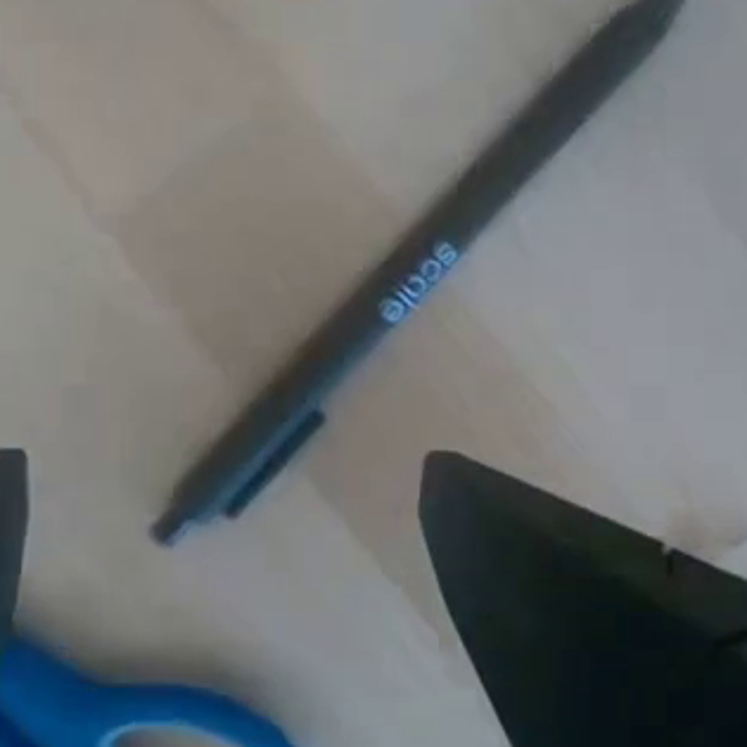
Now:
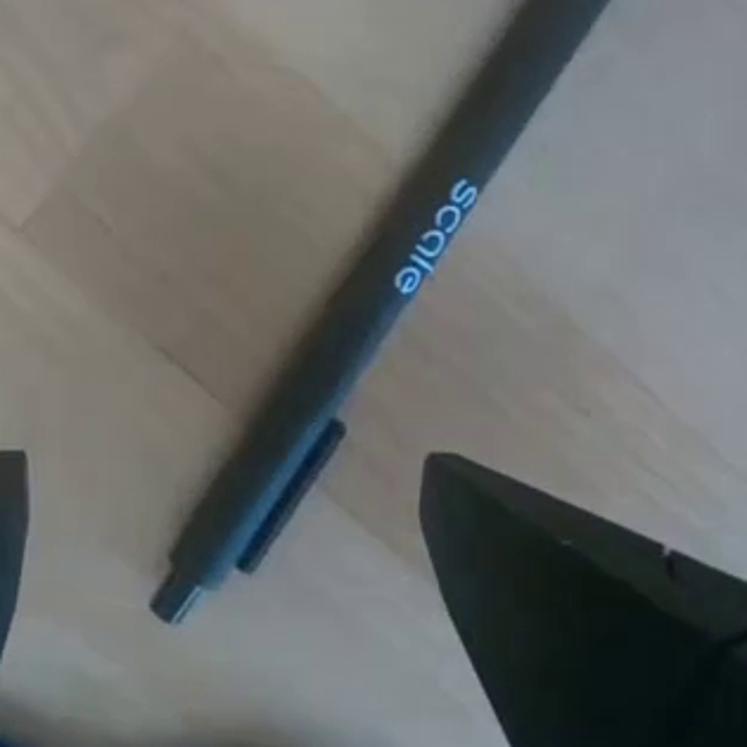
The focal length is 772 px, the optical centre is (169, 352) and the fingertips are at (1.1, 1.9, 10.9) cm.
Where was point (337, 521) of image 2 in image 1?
[306, 492]
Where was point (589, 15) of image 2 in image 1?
[567, 134]
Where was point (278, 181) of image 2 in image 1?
[309, 219]
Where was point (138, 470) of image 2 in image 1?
[158, 424]
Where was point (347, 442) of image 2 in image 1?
[324, 430]
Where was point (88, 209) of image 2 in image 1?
[162, 219]
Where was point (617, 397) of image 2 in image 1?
[546, 435]
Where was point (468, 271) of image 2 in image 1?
[443, 320]
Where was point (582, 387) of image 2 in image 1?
[518, 423]
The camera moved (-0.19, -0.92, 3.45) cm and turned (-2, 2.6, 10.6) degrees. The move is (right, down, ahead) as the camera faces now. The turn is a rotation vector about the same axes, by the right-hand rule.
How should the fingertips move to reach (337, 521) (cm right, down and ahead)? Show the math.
In image 1: (306, 492)
Lens distortion: small
Without the rotation = (306, 492) rotated by (2, -2.6, -10.6) degrees = (290, 440)
Shift in y = 440 - 521 = -81 px
Pixels from centre = 440 - 352 = 88 px
Depth = (focal length · move down - pixels from centre · move ahead) / shift = (772 · (-0.92) - 88 · 3.45) / (-81) = (-710.24 - 303.6) / (-81) = -1013.84 / (-81) = 12.5 cm
Right of the camera = (x - centre x) · depth / focal length = (337 - 169) · 12.5 / 772 = 2.7 cm
Down from the camera = (y - centre y) · depth / focal length = (521 - 352) · 12.5 / 772 = 2.7 cm
From the fingertips = (right, down, depth) - fingertips = (2.7, 2.7, 12.5) - (1.1, 1.9, 10.9) = (1.6, 0.8, 1.6) cm
Would the fingertips close on that exact spot? maybe
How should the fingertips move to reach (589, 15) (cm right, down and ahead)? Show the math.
In image 1: (567, 134)
Lens distortion: small
Without the rotation = (567, 134) rotated by (2, -2.6, -10.6) degrees = (480, 44)
Shift in x = 480 - 589 = -109 px
Pixels from centre = 480 - 169 = 311 px
Depth = (focal length · move right - pixels from centre · move ahead) / shift = (772 · (-0.19) - 311 · 3.45) / (-109) = (-146.68 - 1072.95) / (-109) = -1219.63 / (-109) = 11.2 cm
Right of the camera ≈ 6.2 cm
Down from the camera ≈ -5.0 cm
From the fingertips = (right, down, depth) - fingertips = (6.2, -5.0, 11.2) - (1.1, 1.9, 10.9) = (5.1, -6.9, 0.3) cm
Would the fingertips close on that exact spot? no
